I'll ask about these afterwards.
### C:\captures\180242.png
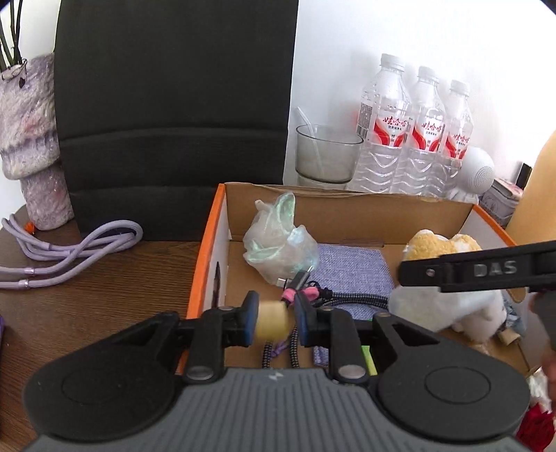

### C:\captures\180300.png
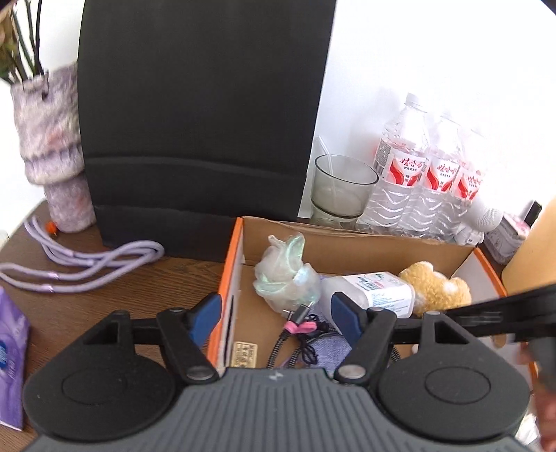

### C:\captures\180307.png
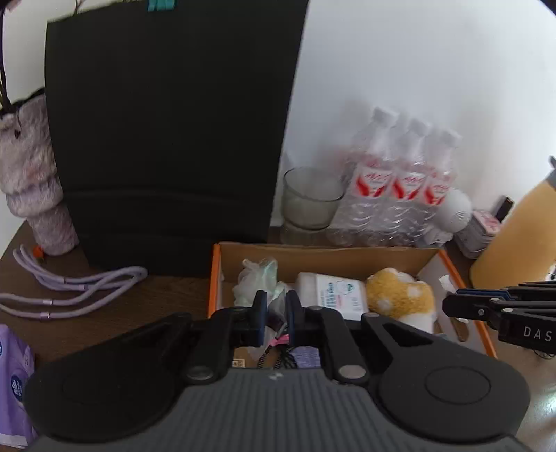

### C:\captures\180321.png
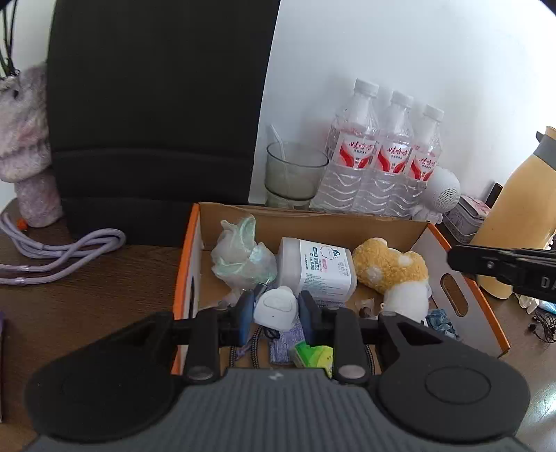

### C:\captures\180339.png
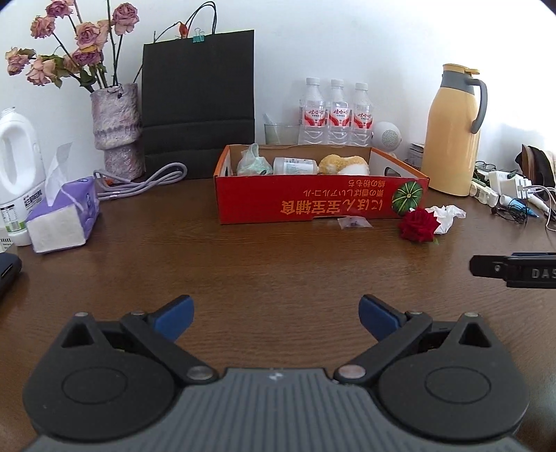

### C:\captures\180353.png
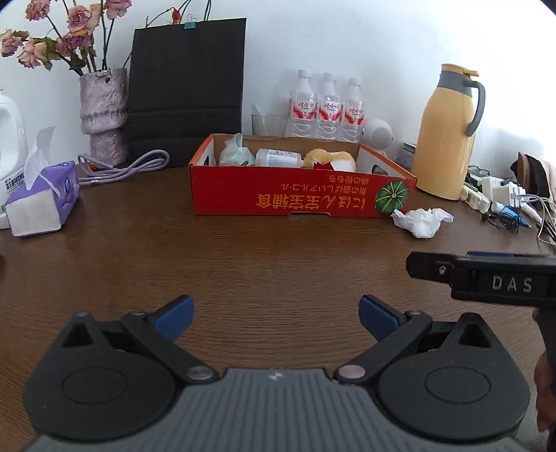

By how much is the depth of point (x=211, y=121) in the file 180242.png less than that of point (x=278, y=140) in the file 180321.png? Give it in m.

0.148 m.

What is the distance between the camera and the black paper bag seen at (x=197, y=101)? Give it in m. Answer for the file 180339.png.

0.475 m.

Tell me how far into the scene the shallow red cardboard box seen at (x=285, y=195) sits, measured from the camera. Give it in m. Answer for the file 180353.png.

0.337 m.

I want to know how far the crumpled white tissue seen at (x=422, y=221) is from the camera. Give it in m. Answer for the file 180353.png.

0.325 m.

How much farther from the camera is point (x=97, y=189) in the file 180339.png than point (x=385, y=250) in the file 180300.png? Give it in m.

0.215 m.

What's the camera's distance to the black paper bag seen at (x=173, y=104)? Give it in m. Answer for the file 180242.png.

0.201 m.

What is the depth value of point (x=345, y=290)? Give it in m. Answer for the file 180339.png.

0.244 m.

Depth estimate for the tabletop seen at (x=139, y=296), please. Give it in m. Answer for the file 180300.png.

0.255 m.

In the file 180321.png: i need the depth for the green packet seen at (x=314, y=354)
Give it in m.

0.201 m.

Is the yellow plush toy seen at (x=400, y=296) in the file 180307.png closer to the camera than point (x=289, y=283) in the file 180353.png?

No.

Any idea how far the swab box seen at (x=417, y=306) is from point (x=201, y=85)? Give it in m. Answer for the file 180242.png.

0.249 m.

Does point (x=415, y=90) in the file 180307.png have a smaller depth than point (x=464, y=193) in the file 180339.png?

Yes.

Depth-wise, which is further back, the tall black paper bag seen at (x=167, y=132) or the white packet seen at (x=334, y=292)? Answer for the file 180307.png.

The white packet.

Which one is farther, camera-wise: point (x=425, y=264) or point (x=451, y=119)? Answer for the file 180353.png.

Point (x=451, y=119).

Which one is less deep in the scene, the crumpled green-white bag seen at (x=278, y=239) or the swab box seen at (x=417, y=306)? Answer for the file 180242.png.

The swab box.

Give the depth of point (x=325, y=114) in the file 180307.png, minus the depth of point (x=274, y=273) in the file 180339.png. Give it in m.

0.047 m.

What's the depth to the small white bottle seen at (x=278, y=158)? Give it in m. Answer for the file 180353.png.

0.456 m.

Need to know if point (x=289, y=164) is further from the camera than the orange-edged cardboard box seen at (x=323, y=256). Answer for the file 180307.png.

Yes.

